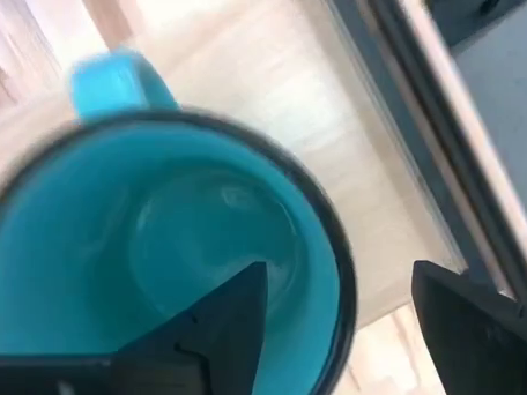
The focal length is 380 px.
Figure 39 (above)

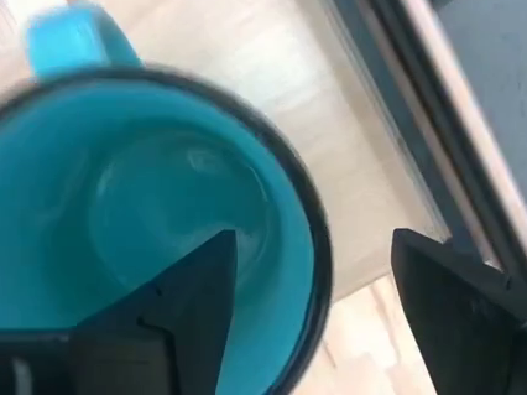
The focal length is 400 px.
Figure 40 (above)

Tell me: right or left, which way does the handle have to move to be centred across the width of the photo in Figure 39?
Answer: right
